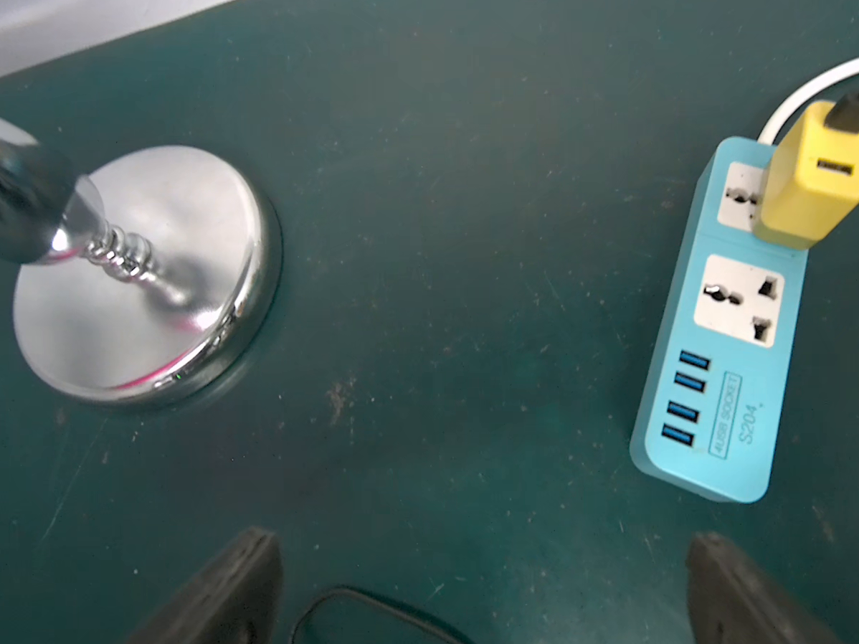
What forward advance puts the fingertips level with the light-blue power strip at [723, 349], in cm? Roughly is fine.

11 cm.

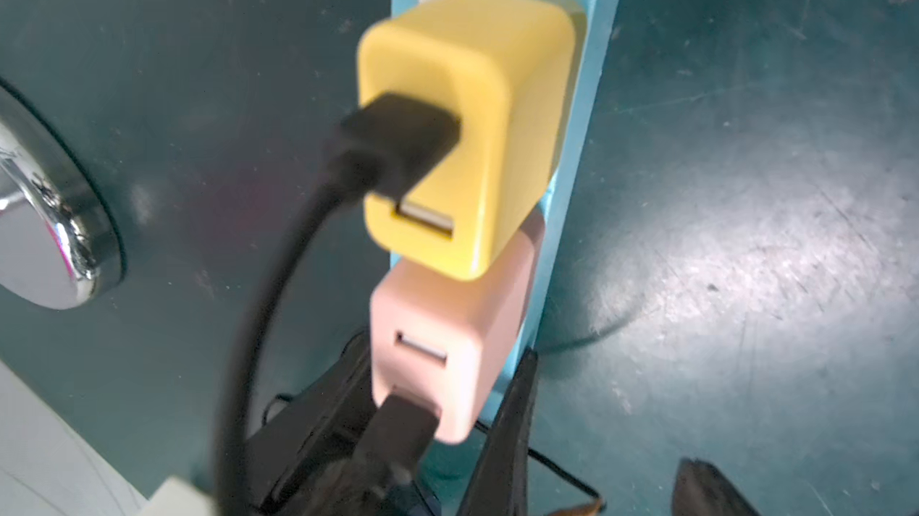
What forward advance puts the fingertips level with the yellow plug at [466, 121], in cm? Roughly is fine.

2 cm.

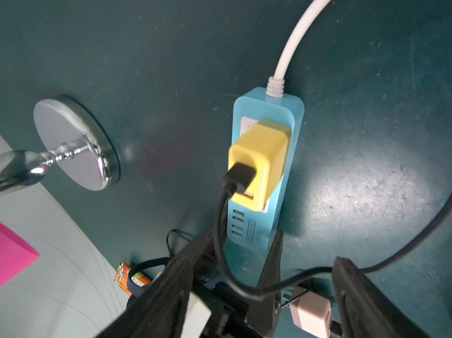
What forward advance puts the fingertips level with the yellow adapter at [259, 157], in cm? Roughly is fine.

4 cm.

